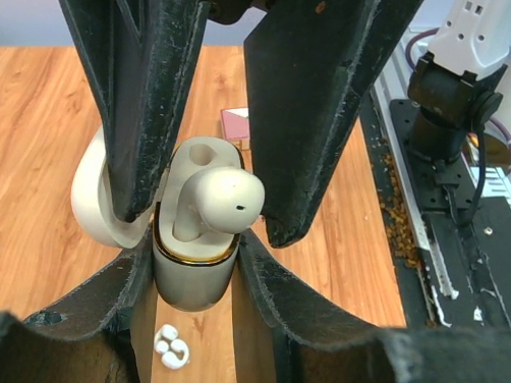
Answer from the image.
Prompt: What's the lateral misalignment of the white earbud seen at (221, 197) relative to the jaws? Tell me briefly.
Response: Maybe 0.6 cm right.

